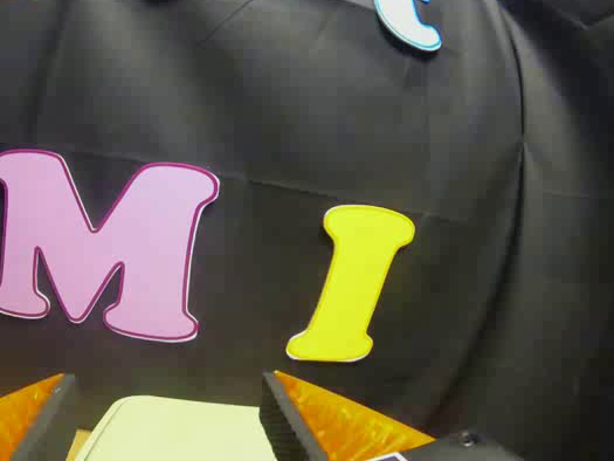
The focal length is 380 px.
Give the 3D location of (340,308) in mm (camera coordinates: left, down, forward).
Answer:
(-60, 138, 592)

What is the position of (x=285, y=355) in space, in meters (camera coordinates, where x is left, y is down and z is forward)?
(0.023, 0.230, 0.589)

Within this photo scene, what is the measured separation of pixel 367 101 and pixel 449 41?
30.0cm

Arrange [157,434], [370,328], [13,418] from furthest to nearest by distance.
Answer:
1. [370,328]
2. [157,434]
3. [13,418]

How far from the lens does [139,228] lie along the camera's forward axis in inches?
18.85

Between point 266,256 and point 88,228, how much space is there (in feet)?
0.856

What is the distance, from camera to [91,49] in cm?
43.1

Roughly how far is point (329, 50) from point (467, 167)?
34.0 cm

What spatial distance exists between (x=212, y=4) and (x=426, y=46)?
409mm

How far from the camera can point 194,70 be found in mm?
490

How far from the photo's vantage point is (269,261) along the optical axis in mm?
547

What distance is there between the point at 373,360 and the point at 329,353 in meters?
0.101

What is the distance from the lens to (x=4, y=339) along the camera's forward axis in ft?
1.462

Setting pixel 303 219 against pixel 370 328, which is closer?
pixel 303 219

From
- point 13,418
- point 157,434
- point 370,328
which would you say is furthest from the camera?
point 370,328

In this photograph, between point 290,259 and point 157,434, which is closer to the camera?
point 157,434

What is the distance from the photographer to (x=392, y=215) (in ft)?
1.949

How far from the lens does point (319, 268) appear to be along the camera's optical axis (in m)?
0.572

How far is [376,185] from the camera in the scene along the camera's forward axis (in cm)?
59.0

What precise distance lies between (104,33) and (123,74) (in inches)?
3.61

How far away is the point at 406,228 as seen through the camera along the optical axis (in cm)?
60.6

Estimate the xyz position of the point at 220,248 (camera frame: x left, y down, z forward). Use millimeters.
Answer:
(122, 29, 522)

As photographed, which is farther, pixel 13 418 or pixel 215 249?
pixel 215 249
